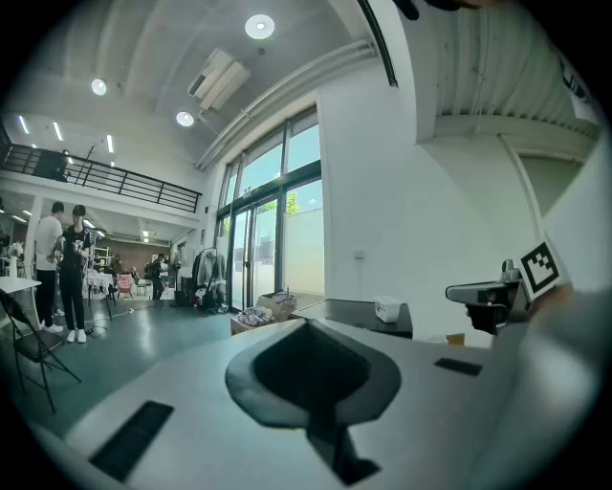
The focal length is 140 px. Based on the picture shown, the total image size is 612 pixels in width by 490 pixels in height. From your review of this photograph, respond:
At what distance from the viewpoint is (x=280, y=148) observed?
2.727 metres

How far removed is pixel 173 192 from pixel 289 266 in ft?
15.553

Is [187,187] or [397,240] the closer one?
[397,240]

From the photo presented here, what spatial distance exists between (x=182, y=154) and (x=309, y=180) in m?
4.768

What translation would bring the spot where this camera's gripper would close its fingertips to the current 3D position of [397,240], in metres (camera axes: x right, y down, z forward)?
(0.814, -0.119, 1.030)

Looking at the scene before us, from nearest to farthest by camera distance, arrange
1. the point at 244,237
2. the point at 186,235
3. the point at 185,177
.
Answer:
the point at 244,237
the point at 185,177
the point at 186,235

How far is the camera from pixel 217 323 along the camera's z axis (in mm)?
2279

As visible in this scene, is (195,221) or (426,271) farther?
(195,221)

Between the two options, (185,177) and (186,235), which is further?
(186,235)

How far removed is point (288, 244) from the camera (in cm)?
223.9

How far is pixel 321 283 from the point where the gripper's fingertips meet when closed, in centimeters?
178.0

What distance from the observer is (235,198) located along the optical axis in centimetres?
343.4

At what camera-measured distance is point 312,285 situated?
191.8 centimetres

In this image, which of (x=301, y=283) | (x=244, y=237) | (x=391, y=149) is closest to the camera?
(x=391, y=149)

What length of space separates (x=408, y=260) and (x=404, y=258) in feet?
0.144

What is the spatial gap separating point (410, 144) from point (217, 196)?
4.788 metres

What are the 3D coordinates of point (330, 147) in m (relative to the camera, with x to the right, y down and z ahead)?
(0.342, -1.301, 1.631)

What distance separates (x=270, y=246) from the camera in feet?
8.116

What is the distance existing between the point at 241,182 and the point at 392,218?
12.167ft

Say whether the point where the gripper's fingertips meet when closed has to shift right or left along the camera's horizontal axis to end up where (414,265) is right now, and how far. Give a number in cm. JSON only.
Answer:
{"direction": "right", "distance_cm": 92.3}

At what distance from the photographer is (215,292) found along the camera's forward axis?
2.795m

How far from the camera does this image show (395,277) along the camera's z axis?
1.120 m

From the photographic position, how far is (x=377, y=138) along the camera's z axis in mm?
1287

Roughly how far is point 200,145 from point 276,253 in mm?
5163

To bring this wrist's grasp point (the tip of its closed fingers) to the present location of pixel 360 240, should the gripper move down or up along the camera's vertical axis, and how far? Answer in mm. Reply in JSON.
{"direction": "up", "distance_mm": 125}

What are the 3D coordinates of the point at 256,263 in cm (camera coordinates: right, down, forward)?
(-89.8, 29.5, 265.5)

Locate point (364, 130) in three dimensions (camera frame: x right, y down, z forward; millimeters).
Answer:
(731, -1416, 1373)
